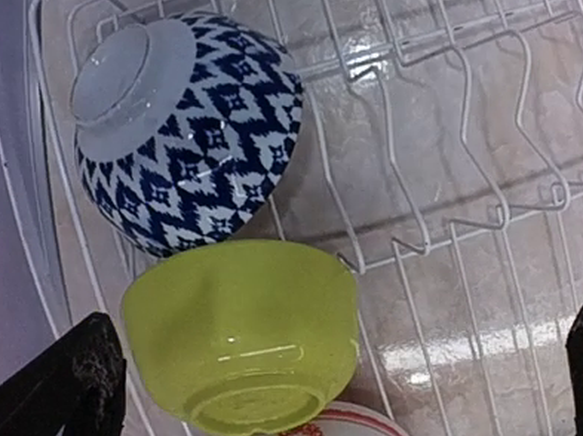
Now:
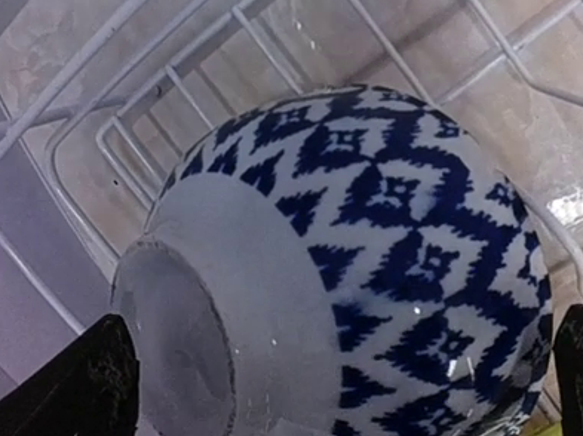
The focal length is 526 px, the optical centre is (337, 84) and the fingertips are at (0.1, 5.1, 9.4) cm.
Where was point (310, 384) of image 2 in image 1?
[169, 91]
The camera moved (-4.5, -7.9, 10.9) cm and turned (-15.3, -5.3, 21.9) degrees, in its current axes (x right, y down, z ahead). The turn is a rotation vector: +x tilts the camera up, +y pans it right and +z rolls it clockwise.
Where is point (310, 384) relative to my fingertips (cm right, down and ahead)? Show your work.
Same point in image 1: (169, 91)
Lens distortion: too large to triangulate
Depth by eye ≈ 8.0 cm
Right of the camera ≈ -0.5 cm
Down from the camera ≈ 5.1 cm
Offset = (right, down, depth) − fingertips = (-0.5, 5.1, 8.0) − (0.1, 5.1, 9.4) = (-0.6, 0.0, -1.4) cm
Between the fingers? yes
